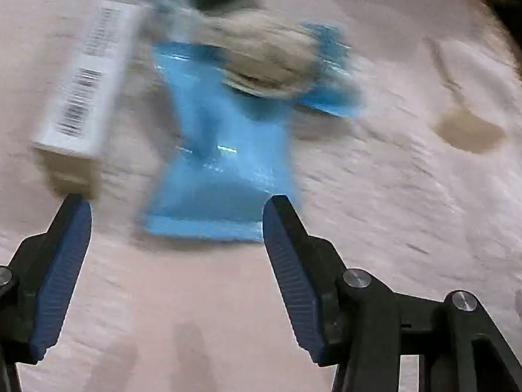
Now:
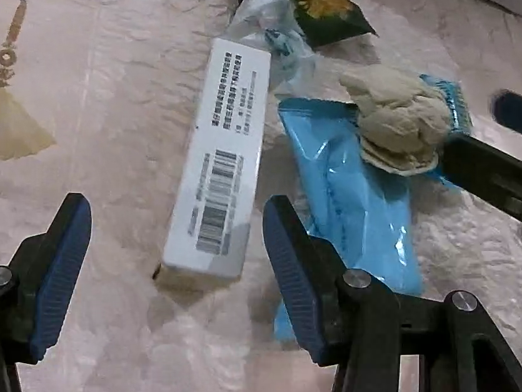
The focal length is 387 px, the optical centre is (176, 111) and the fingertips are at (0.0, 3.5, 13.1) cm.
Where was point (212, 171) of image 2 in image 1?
[78, 82]
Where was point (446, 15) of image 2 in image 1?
out of view
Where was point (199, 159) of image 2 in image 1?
[71, 77]
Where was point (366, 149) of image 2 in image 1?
[233, 78]
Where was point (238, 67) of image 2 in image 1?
[114, 17]
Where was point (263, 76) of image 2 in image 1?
[132, 21]
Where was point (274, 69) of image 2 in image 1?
[146, 19]
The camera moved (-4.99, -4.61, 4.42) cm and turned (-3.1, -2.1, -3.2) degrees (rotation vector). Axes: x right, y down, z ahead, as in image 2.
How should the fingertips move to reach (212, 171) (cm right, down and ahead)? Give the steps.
In image 1: (78, 82)
Lens distortion: small
Without the rotation = (78, 82) rotated by (3.1, 2.1, 3.2) degrees = (95, 56)
Shift in x = 95 - 212 = -117 px
Pixels from centre = 95 - 176 = -81 px
Depth = (focal length * move right - pixels from centre * move ahead) / shift = (387 * (-4.99) - (-81) * 4.42) / (-117) = (-1931.13 - (-358.02)) / (-117) = -1573.11 / (-117) = 13.4 cm
Right of the camera = (x - centre x) * depth / focal length = (212 - 176) * 13.4 / 387 = 1.2 cm
Down from the camera = (y - centre y) * depth / focal length = (171 - 111) * 13.4 / 387 = 2.1 cm
Offset = (right, down, depth) - fingertips = (1.2, 2.1, 13.4) - (0.0, 3.5, 13.1) = (1.2, -1.4, 0.3) cm
Would closing now pinch that exact spot? maybe
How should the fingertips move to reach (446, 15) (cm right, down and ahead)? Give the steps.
In image 1: out of view, so can't triangulate
Depth ~ 23.5 cm
Right of the camera ~ 20.6 cm
Down from the camera ~ -7.3 cm
Offset = (right, down, depth) - fingertips = (20.6, -7.3, 23.5) - (0.0, 3.5, 13.1) = (20.6, -10.8, 10.4) cm
Would closing now pinch that exact spot? no
